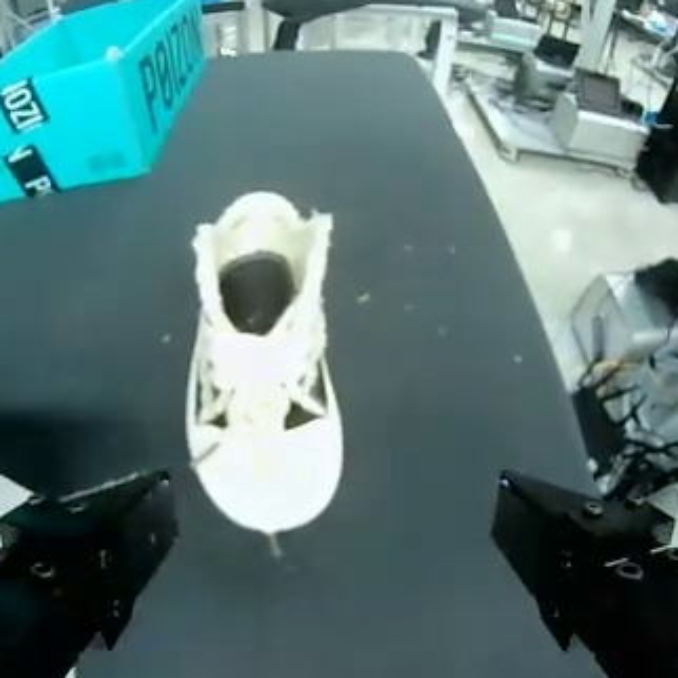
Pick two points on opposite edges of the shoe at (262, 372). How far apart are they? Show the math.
Real size ≈ 8.1 cm
Opposite edges: (190, 372), (329, 372)
Size in the image = 329 − 190 = 139 px
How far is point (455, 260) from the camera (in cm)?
40.4
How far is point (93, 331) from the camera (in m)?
0.340
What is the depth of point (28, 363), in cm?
31.8
